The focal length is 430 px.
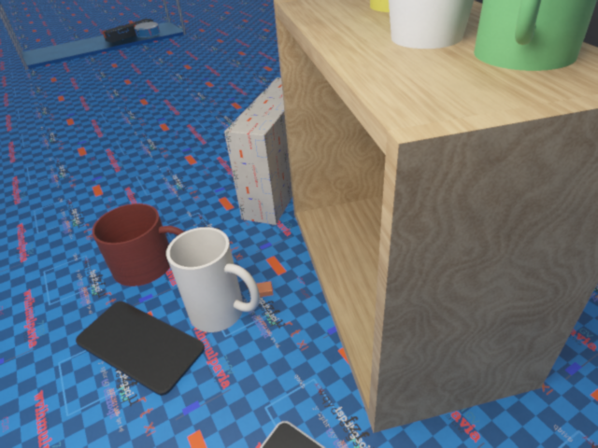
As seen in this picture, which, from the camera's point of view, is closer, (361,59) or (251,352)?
(361,59)

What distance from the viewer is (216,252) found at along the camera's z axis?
1.749 feet

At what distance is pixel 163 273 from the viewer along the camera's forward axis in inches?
24.11

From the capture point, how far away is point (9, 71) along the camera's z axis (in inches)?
55.17

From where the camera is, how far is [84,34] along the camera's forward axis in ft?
5.62

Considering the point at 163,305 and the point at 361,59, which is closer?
the point at 361,59

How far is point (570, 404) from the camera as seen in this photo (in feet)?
1.41

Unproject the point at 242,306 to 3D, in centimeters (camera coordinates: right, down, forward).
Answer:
(-6.9, 10.0, 51.8)

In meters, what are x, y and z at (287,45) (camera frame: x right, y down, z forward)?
(-0.014, -0.217, 0.519)

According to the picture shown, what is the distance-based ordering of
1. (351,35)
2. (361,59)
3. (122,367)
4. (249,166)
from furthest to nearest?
(249,166) > (122,367) > (351,35) > (361,59)

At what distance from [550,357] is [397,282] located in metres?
0.23

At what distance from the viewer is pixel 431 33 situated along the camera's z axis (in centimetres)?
32.1

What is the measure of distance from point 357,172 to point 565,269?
0.37 metres

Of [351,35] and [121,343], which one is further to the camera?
[121,343]

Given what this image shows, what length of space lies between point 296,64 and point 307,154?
0.13 m

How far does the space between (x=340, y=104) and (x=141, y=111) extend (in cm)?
67.7

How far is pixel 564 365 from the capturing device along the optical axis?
461 mm

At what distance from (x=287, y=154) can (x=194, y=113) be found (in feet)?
1.50

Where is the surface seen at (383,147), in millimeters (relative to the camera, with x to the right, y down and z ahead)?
(48, -44, 242)

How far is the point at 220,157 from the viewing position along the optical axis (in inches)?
34.04

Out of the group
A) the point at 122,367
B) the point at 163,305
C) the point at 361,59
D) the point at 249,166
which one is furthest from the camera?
the point at 249,166

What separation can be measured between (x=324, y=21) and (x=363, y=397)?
37.6 cm

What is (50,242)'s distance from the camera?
0.69 meters
